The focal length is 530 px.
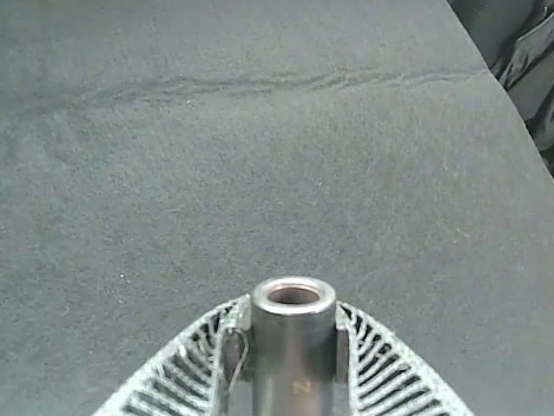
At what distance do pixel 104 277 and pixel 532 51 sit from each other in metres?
0.766

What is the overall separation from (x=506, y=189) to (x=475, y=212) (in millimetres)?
56

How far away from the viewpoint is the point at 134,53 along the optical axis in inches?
13.36

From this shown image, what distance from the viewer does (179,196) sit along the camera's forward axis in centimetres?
30.4

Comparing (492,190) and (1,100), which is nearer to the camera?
(1,100)

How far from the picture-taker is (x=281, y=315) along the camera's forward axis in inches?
4.72

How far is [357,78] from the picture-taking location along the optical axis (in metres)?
0.426

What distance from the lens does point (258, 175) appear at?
33.6 centimetres

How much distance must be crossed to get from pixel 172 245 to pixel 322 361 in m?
0.177

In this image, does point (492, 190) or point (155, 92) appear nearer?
point (155, 92)

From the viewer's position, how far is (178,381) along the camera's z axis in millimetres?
102

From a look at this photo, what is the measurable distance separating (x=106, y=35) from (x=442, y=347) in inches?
11.20

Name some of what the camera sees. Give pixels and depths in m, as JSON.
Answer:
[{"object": "dark grey sleeve", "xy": [291, 362], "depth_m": 0.123}]

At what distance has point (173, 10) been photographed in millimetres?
371

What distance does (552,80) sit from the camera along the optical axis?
0.881 m

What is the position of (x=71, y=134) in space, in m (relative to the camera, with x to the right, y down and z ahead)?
(-0.108, -0.038, 0.294)

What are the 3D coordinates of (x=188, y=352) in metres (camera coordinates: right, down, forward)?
(-0.018, 0.030, 0.111)

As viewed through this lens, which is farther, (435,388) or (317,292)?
(317,292)
